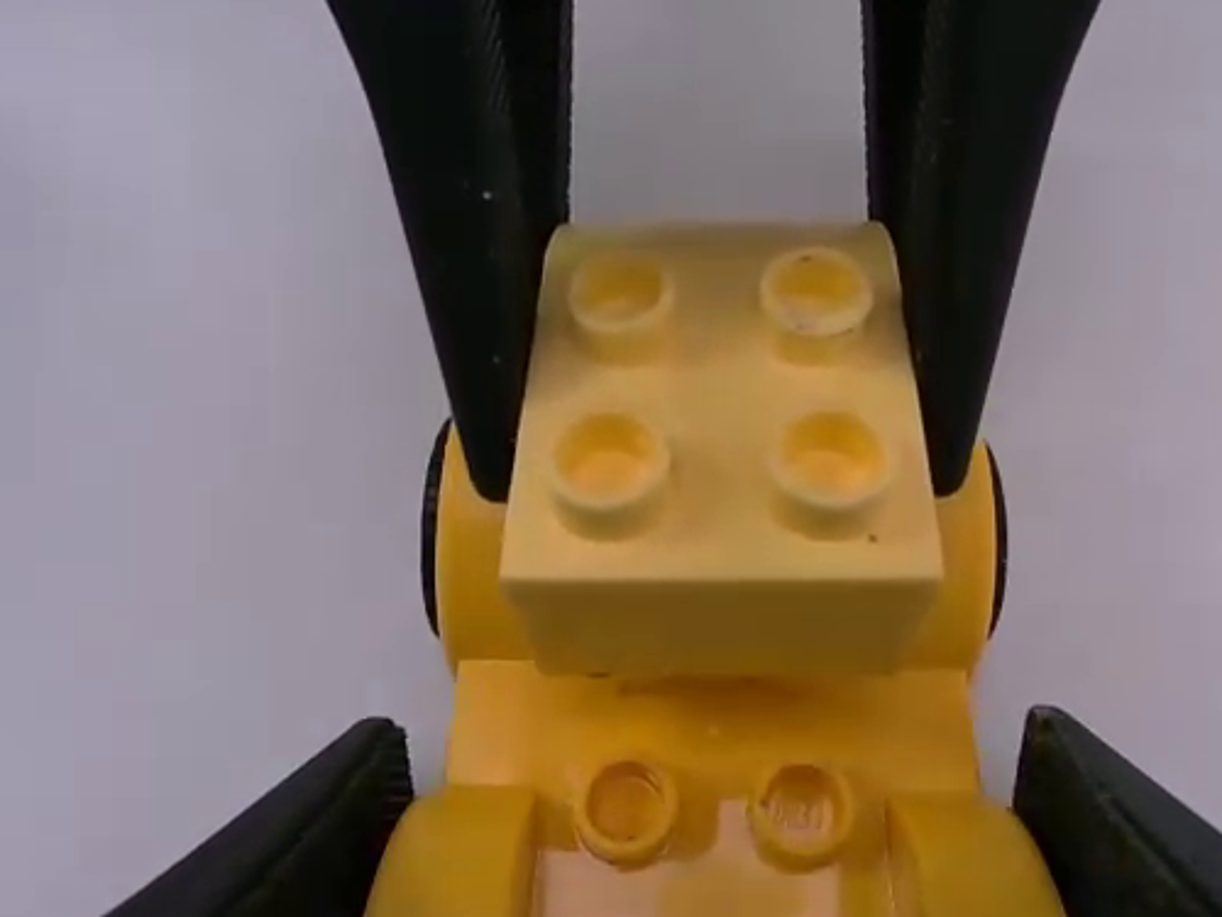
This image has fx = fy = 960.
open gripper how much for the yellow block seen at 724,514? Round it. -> 3 centimeters
